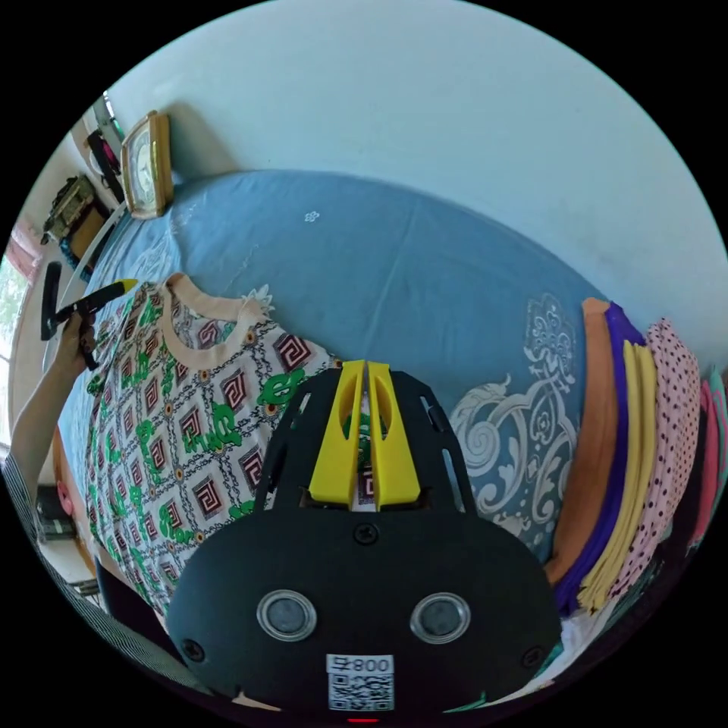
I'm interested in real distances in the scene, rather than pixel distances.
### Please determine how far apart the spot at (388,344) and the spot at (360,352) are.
4.0 cm

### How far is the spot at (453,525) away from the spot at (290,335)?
29.6 cm

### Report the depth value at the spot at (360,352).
29.1 cm

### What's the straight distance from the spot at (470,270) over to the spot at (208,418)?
49.4 cm

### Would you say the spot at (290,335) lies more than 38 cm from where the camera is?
No

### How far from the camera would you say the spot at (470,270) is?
31.4 cm

